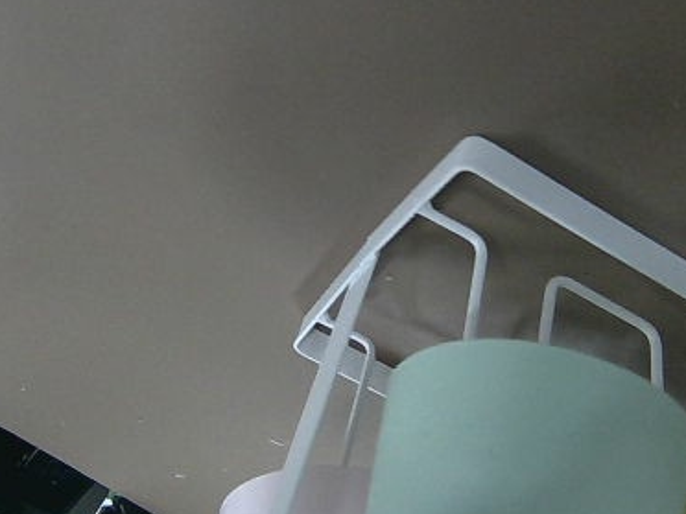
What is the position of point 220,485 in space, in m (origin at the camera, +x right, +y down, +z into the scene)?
(-0.076, 0.141, 0.526)

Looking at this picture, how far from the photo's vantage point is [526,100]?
24.6cm

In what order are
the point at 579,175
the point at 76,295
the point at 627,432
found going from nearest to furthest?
the point at 627,432 < the point at 579,175 < the point at 76,295

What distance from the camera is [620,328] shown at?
0.305m

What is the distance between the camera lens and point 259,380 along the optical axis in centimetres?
41.2

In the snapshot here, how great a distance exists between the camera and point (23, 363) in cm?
47.4

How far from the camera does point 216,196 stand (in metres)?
0.317

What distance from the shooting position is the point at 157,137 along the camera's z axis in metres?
0.302

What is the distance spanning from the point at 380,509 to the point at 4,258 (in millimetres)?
257

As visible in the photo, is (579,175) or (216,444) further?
(216,444)

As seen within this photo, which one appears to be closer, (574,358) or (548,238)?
(574,358)

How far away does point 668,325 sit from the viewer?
0.295 metres

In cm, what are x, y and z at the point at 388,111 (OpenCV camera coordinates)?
(1.4, -4.5, 26.3)

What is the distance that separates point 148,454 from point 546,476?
1.242ft

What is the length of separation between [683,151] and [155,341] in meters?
0.261

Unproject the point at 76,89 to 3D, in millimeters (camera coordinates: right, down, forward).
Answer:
(-92, -58, 295)

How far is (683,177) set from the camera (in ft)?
0.818

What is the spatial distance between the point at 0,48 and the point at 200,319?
14.7 centimetres

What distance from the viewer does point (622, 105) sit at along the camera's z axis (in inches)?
9.35

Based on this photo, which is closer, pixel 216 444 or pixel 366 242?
pixel 366 242

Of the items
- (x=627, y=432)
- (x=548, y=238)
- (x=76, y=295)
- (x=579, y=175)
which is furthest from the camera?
(x=76, y=295)

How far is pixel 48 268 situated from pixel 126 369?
0.079 metres

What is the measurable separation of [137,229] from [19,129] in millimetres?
60
